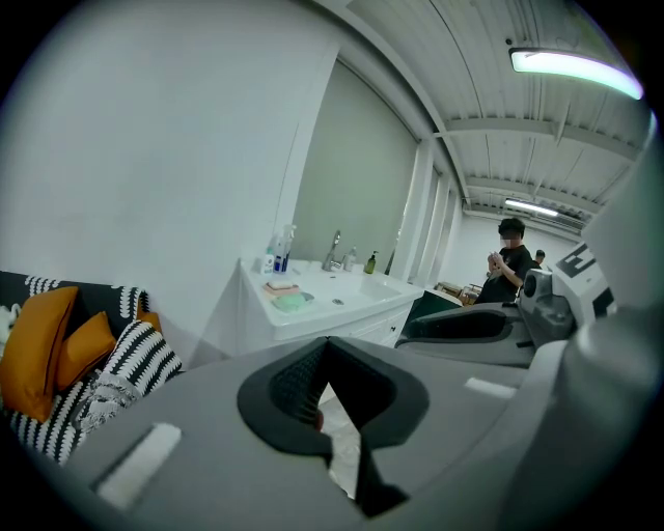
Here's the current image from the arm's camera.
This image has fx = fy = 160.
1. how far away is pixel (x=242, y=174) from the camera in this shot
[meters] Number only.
0.60
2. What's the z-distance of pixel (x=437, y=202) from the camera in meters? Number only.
2.53
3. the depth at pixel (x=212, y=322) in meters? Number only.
0.67
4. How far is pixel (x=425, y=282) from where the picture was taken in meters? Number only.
2.68
